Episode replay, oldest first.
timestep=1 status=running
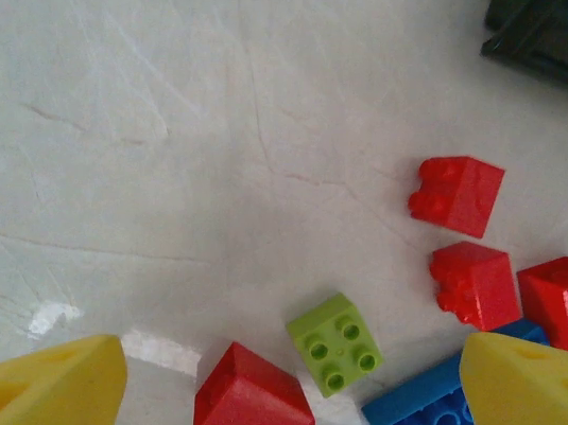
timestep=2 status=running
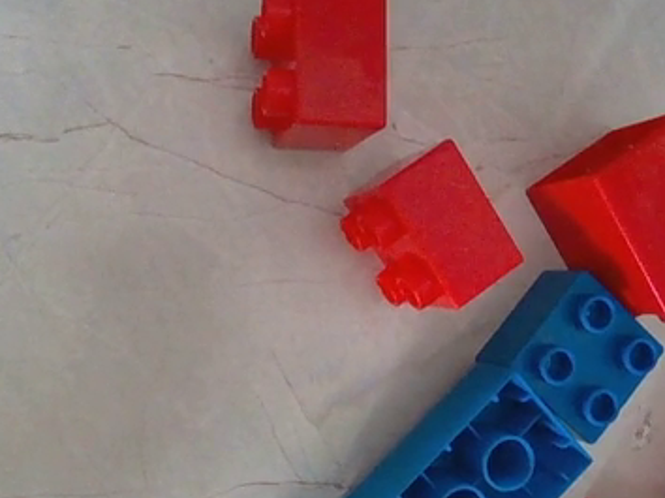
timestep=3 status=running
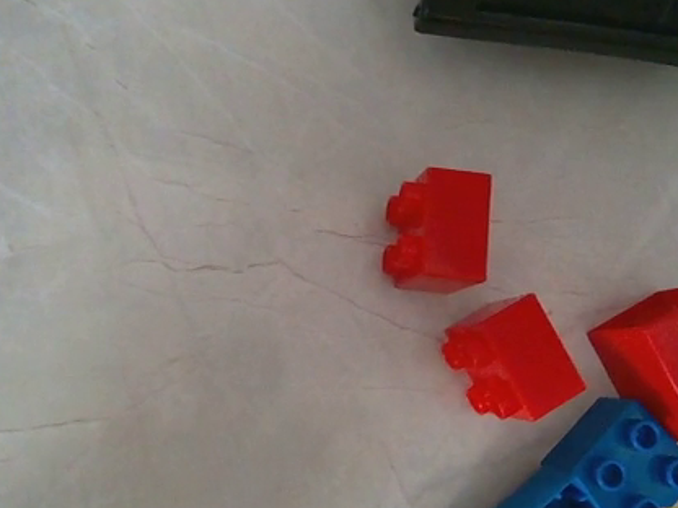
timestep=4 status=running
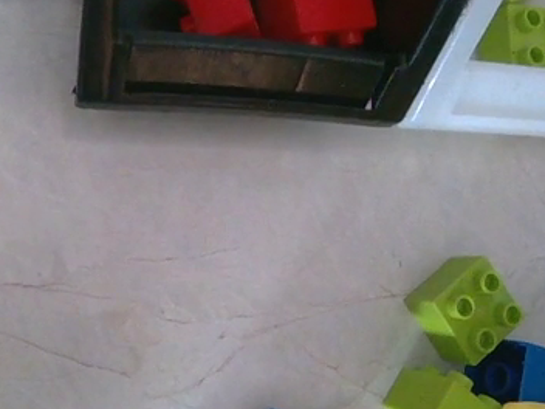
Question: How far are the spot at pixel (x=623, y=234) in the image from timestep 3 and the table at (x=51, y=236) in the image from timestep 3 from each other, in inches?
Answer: 7.5 inches

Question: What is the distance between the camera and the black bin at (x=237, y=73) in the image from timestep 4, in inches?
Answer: 8.0 inches

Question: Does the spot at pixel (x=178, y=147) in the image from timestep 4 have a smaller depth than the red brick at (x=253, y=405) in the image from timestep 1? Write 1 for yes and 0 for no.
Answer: 0

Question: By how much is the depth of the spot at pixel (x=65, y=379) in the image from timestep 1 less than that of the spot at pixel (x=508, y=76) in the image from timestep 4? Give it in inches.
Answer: 6.5 inches

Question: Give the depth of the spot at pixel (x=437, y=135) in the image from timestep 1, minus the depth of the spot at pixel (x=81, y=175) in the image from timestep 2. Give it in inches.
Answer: 1.2 inches

